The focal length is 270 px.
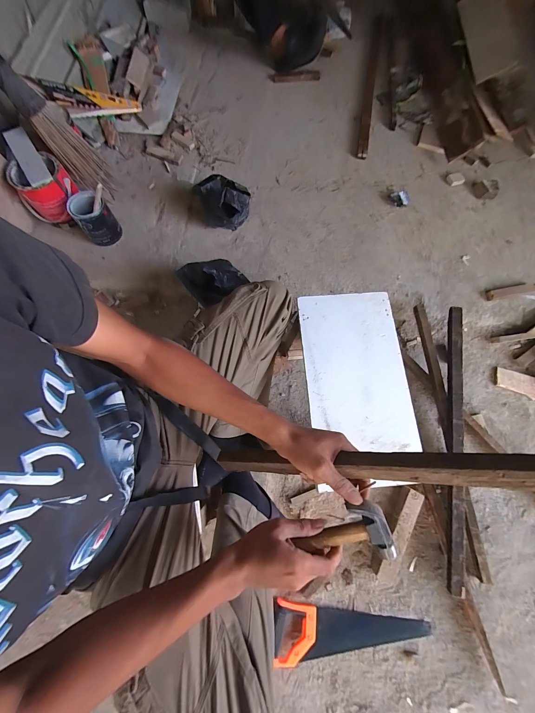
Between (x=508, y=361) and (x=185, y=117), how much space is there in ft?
4.971

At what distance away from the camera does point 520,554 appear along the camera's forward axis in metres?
0.741

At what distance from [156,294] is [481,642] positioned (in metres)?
1.300

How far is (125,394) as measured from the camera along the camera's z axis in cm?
40.5

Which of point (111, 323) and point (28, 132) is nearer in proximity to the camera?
point (111, 323)

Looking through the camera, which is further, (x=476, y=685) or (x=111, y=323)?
(x=476, y=685)

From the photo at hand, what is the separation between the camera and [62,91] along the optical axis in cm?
90.2

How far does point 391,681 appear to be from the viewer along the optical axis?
0.648 metres

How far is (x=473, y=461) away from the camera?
0.919ft

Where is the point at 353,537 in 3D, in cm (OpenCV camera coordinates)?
(11.3, 23.7, 35.0)

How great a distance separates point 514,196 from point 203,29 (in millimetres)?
1525

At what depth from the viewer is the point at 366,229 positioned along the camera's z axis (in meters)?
0.983

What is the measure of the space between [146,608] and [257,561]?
0.139m

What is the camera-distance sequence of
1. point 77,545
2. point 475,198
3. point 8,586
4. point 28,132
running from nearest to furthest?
point 8,586, point 77,545, point 28,132, point 475,198

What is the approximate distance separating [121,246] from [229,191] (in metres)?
0.423

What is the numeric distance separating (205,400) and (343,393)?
32.3cm

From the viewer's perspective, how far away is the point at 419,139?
1.104 m

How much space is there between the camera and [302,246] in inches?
36.60

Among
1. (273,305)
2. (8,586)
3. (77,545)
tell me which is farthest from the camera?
(273,305)

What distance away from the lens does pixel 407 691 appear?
642 mm

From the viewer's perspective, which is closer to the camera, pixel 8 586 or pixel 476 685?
pixel 8 586

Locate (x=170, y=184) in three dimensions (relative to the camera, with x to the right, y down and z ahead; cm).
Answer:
(-36.7, -64.8, 100.8)

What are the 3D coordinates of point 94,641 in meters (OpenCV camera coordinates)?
(-0.191, 0.313, 0.293)
